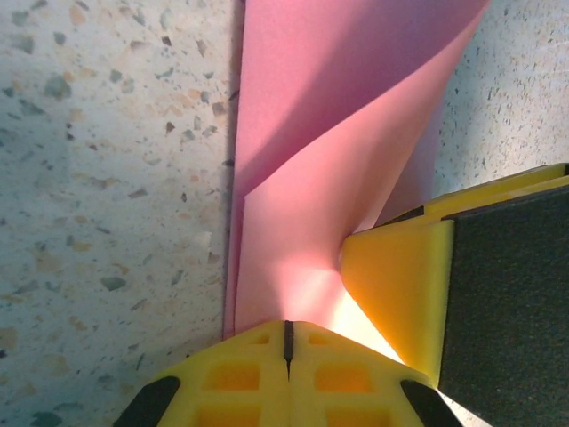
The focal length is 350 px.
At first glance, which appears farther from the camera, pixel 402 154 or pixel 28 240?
pixel 402 154

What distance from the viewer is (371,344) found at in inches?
5.04

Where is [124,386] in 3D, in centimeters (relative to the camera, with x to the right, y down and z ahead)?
(-3.3, 3.6, 7.1)

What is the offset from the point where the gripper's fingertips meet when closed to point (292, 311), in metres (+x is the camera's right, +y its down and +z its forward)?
(0.001, -0.007, 0.003)

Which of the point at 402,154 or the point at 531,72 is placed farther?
the point at 531,72

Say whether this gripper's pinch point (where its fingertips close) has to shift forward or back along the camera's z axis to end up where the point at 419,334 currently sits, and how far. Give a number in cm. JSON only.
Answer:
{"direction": "back", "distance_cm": 1.9}

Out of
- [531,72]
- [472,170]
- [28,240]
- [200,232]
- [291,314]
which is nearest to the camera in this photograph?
[28,240]

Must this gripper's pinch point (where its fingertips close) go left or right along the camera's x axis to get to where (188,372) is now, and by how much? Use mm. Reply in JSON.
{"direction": "left", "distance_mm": 19}

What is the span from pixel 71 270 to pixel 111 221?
0.01 m

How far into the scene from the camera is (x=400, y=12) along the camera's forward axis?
10.3 centimetres

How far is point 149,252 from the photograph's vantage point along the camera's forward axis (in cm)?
6.9

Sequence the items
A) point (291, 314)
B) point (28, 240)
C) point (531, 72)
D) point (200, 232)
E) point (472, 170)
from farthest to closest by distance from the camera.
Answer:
point (531, 72), point (472, 170), point (291, 314), point (200, 232), point (28, 240)

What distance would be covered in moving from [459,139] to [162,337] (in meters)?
0.14

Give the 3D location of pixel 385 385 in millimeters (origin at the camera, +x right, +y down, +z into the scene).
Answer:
(18, 31, 61)

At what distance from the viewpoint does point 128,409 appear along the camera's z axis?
5.5cm

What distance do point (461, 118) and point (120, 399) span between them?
15.6 centimetres

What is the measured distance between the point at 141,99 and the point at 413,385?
0.07 meters

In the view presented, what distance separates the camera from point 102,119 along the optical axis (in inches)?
2.33

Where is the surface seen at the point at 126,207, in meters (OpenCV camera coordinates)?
(-0.030, -0.001, 0.065)

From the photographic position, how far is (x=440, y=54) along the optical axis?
11.9 centimetres

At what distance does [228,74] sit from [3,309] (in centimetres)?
5.9

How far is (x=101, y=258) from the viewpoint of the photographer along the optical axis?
0.06 m

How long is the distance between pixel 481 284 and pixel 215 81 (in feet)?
0.22

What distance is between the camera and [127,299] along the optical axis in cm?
6.8

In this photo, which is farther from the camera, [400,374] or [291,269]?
[291,269]

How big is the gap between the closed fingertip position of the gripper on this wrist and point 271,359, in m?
0.02

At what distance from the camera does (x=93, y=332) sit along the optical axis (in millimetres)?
65
